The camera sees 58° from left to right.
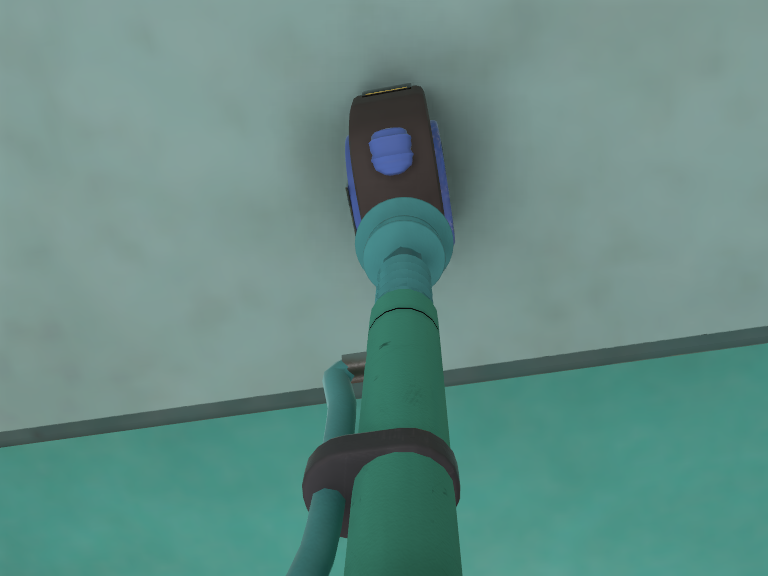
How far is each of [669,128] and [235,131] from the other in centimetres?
19.8

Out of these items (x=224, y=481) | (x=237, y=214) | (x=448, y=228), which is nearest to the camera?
(x=448, y=228)

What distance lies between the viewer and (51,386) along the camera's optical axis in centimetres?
37.9

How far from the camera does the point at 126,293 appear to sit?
35.4 centimetres

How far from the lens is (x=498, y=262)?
0.342 m

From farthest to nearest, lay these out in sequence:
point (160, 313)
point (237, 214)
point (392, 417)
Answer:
point (160, 313)
point (237, 214)
point (392, 417)

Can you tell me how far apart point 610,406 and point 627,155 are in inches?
40.04

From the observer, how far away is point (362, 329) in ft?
1.179

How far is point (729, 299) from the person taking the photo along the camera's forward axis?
0.347 meters

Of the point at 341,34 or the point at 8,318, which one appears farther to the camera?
the point at 8,318

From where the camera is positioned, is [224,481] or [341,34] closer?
[341,34]

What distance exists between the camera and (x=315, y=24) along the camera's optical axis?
298 mm

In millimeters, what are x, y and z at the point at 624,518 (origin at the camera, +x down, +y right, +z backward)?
(453, 473, -1358)

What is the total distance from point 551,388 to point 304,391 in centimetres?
93.5

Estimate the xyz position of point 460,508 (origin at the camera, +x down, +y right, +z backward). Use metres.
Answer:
(0.434, 0.150, -1.358)

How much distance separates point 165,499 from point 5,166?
1.172m

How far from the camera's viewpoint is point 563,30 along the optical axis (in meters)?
0.296

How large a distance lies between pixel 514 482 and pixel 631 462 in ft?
0.728

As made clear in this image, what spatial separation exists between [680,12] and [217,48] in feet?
0.653

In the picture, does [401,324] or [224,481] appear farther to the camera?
[224,481]

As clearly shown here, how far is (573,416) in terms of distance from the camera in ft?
4.139

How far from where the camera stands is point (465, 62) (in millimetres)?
303

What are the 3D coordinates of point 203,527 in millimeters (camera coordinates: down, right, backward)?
(484, -365, -1396)
